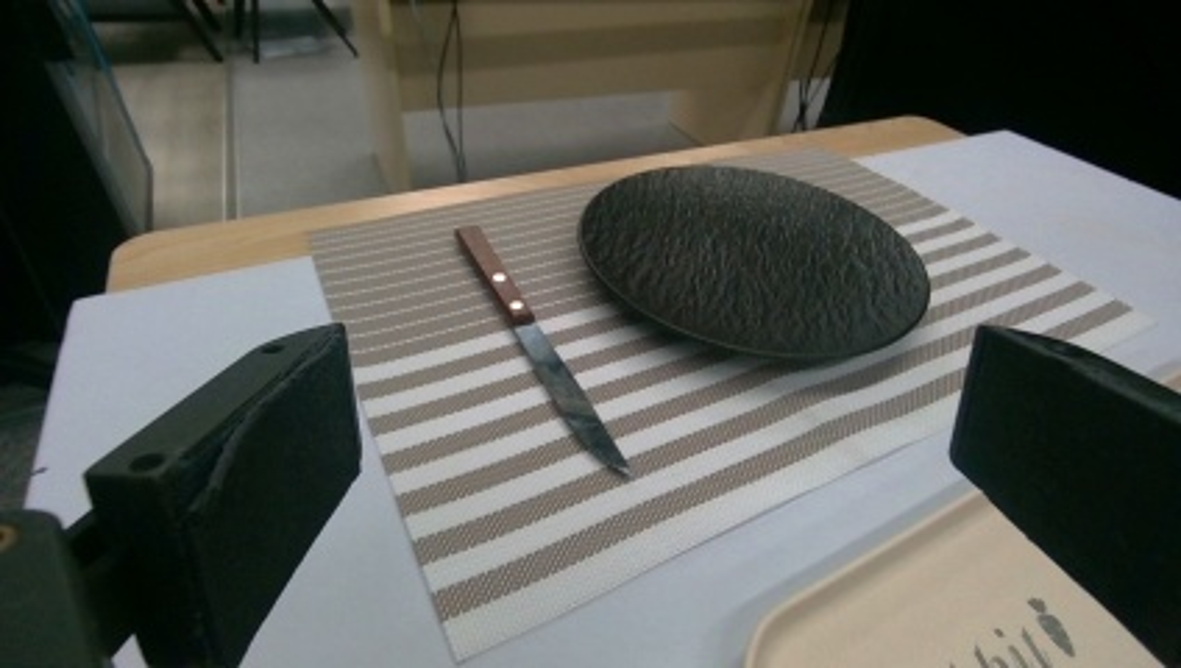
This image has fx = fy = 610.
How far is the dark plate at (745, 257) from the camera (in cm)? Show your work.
Real size ≈ 20.2 cm
Opposite edges: (588, 206), (918, 316)
Size in the image = √((918 - 588)² + (316 - 206)²) = 348 px
Depth = focal length × real size / size in the image = 610 × 20.2 / 348 = 35.4 cm
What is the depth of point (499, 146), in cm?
217.2
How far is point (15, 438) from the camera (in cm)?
103.2
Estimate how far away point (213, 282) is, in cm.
33.4
